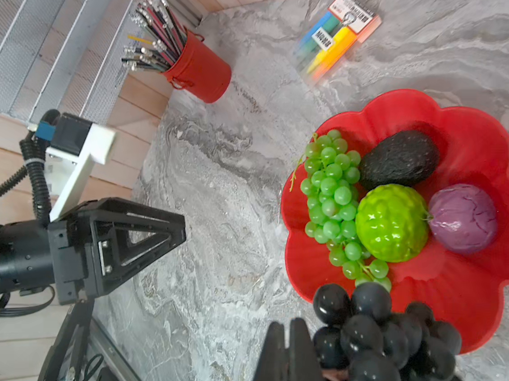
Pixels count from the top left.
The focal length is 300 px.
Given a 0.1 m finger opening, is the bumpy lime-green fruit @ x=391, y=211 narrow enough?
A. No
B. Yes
B.
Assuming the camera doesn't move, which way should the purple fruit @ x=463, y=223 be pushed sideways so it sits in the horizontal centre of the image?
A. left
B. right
A.
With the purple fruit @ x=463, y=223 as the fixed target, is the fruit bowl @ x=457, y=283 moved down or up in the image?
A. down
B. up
B.
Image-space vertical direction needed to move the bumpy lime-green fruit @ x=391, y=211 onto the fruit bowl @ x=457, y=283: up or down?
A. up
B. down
B.
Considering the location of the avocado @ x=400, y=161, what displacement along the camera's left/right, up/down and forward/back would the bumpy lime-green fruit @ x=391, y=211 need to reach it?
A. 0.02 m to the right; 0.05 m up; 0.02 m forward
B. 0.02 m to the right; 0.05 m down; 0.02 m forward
A.
